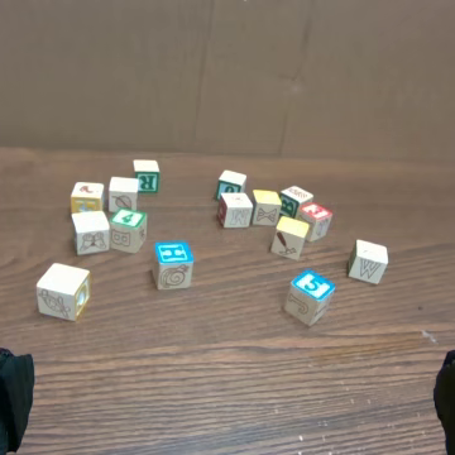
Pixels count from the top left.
**Two claims: the white cube seen at (62, 285) is to the left of the bright blue printed cube seen at (310, 296), or the white cube seen at (62, 285) is to the right of the bright blue printed cube seen at (310, 296), from the camera's view. Which direction appears in the false claim: right or left?**
Right

**If the bright blue printed cube seen at (310, 296) is struck on the side facing toward the white cube seen at (62, 285), which way does it get knocked from the camera's view, right or left?**
Right

